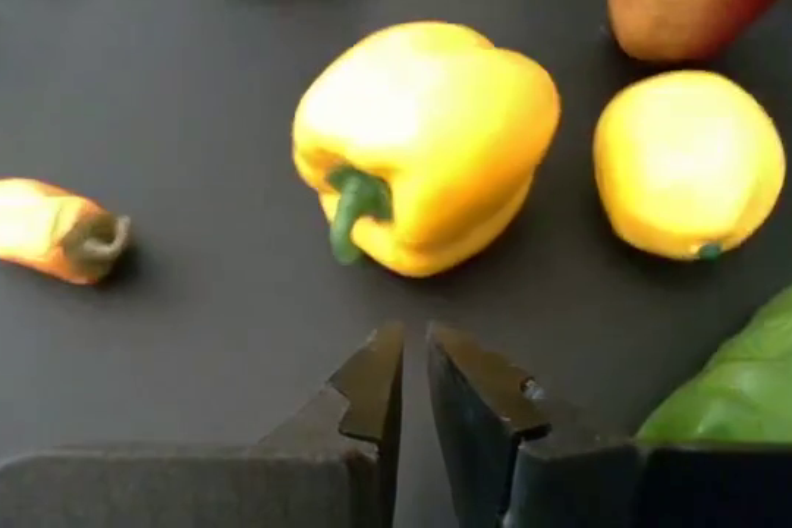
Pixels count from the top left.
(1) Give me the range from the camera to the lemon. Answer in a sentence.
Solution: It's about 148 mm away.
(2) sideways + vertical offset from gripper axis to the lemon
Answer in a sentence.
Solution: That's 90 mm to the right and 36 mm up.
